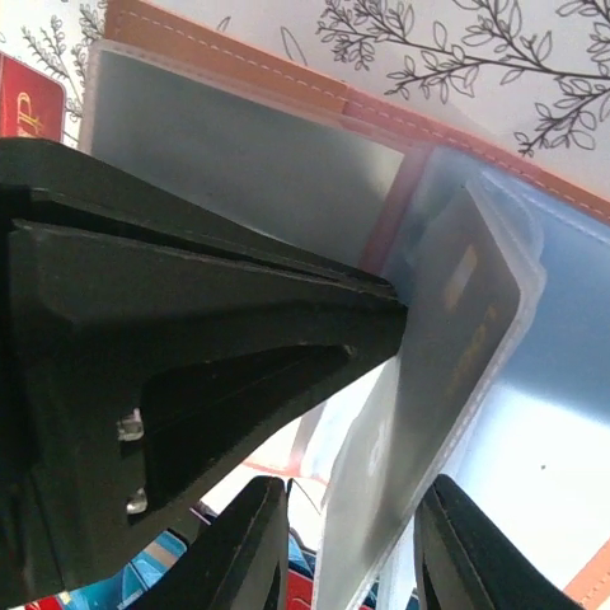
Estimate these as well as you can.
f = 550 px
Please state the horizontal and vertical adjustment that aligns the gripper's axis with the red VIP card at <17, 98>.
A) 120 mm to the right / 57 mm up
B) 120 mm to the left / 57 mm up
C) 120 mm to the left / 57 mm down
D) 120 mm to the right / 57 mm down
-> B
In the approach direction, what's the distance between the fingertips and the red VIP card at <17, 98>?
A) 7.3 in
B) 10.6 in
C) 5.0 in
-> C
